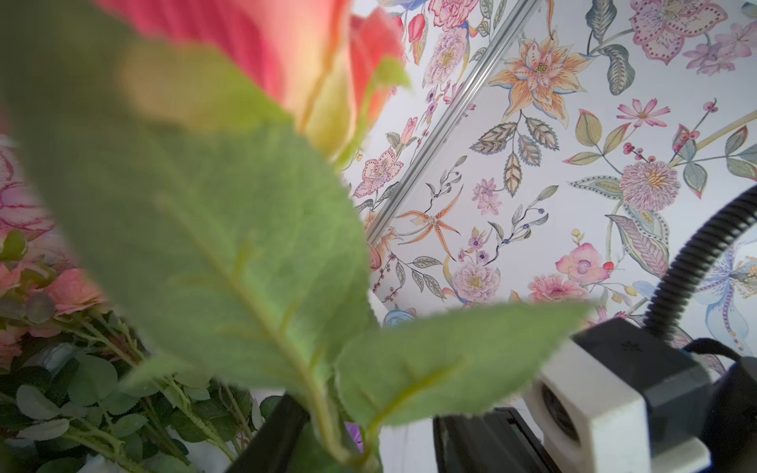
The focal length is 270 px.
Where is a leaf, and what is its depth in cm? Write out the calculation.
Location: (621, 74)
Endpoints: (611, 44), (625, 90)
Size in the image = sqrt((625 - 611)^2 + (90 - 44)^2) = 48 px
Actual size ≈ 10.0 cm
Distance from the camera = focal length * actual size / size in the image = 270 * 10.0 / 48 = 56.2 cm
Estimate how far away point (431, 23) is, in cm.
50.4
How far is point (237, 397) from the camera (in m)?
0.336
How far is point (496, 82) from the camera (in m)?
0.703
